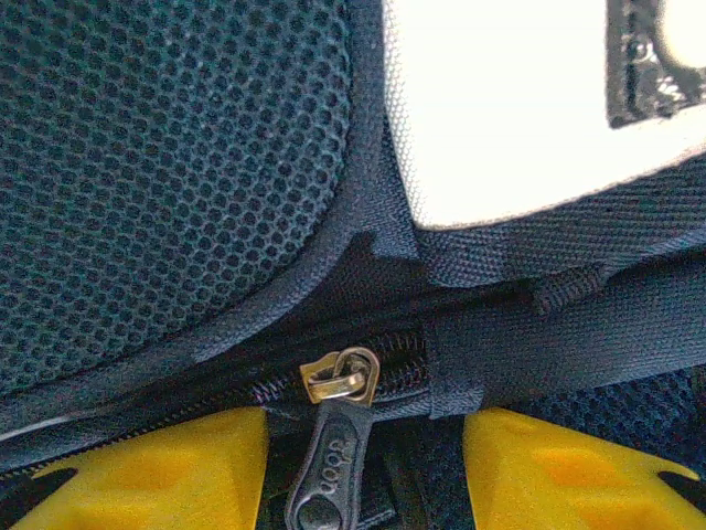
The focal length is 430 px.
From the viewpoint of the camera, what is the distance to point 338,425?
0.082m

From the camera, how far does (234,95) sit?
0.238 ft

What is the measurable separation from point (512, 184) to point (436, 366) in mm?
37

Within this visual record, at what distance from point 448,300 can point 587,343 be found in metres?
0.029

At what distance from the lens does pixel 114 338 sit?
81 millimetres

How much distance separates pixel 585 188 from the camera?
8.1cm

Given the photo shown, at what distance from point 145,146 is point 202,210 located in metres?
0.014

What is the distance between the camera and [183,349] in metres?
0.081

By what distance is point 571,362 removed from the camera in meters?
0.086

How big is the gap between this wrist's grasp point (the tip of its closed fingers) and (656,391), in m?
0.067

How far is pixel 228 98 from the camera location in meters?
0.072

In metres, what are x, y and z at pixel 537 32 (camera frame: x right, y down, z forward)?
(0.031, -0.039, 0.072)

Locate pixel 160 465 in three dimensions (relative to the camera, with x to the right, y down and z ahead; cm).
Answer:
(-3.0, 3.2, 6.9)

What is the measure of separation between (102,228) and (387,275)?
0.053 meters

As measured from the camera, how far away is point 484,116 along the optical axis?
0.075 m

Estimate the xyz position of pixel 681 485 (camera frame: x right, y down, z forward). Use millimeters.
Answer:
(46, 31, 60)

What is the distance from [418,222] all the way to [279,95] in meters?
0.034

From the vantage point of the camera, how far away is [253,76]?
0.072 meters

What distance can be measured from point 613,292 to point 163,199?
0.090 metres

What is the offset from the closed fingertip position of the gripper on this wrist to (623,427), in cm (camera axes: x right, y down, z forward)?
(5.8, 0.1, 0.1)

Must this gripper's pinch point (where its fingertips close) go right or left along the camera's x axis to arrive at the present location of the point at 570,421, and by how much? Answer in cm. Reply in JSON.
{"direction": "right", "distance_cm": 4.6}
